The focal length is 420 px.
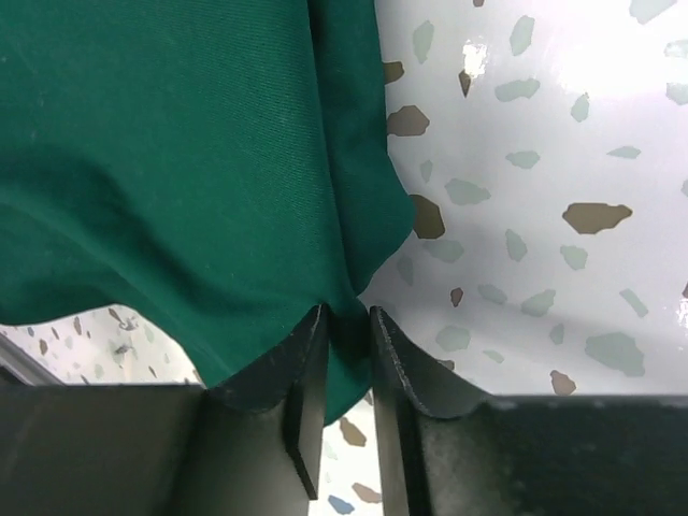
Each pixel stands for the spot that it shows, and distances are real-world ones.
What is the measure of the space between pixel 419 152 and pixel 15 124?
194mm

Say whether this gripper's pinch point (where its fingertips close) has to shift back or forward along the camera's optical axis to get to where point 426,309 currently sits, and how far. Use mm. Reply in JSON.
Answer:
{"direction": "forward", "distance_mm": 35}

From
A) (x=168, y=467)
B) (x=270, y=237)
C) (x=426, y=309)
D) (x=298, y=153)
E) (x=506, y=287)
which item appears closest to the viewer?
(x=168, y=467)

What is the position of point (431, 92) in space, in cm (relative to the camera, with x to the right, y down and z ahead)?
(3.0, -6.4, 15.8)

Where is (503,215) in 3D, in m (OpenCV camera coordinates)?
(0.056, -0.018, 0.156)

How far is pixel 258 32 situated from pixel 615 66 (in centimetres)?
10.6

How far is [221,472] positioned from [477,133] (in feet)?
0.460

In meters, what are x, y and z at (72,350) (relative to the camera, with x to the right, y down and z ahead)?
(-0.268, 0.083, 0.400)

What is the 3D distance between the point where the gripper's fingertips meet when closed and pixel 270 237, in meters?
0.038

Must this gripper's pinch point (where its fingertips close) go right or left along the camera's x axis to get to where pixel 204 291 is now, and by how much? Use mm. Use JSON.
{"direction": "left", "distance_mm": 62}

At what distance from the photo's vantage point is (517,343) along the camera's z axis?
167 millimetres

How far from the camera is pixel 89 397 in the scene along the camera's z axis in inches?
1.33

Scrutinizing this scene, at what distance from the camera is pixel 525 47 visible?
0.138m

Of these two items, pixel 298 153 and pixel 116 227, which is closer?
pixel 298 153

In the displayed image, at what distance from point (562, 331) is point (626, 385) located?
2.8cm

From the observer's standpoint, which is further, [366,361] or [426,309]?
[426,309]

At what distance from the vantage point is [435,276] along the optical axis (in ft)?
0.583

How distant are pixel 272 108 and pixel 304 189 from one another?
0.025 m

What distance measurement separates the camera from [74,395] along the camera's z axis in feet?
0.111

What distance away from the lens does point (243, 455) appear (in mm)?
53

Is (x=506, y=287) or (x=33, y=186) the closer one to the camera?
(x=506, y=287)

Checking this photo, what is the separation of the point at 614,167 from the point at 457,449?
0.123 metres

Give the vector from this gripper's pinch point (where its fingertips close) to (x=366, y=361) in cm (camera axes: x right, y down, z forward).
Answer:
(0.6, 1.7, 0.5)

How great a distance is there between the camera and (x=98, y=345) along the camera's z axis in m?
0.367

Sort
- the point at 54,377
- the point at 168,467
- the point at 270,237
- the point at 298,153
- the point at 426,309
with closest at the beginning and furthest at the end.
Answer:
the point at 168,467
the point at 298,153
the point at 270,237
the point at 426,309
the point at 54,377

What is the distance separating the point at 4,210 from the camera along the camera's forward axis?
20.2 cm

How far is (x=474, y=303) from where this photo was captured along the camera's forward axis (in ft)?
0.564
